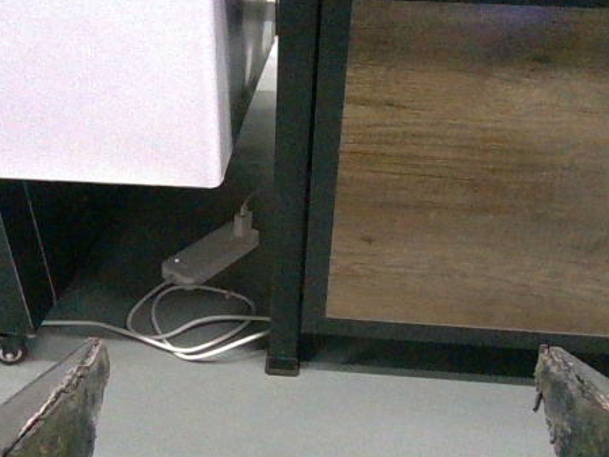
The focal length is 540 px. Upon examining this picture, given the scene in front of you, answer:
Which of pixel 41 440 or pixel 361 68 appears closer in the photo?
pixel 41 440

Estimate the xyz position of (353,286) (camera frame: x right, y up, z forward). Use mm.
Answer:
(64, -78, 723)

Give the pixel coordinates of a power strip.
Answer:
[206, 258]

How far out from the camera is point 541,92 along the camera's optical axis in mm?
586

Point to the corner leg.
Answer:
[293,187]

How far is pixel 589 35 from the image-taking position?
558 mm

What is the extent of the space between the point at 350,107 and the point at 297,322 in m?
0.316

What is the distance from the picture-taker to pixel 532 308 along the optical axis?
28.52 inches

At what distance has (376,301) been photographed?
2.413 ft

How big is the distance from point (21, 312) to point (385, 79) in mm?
605

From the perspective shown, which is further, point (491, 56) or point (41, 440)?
point (491, 56)

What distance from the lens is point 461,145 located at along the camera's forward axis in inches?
24.32

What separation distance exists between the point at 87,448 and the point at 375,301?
66.3 centimetres

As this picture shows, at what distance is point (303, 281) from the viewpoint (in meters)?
0.720

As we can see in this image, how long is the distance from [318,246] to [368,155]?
0.136 m

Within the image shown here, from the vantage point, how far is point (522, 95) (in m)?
0.588

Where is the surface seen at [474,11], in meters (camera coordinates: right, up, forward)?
(0.168, 0.215, 0.552)

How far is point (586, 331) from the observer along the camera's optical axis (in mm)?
737

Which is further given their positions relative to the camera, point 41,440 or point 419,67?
point 419,67
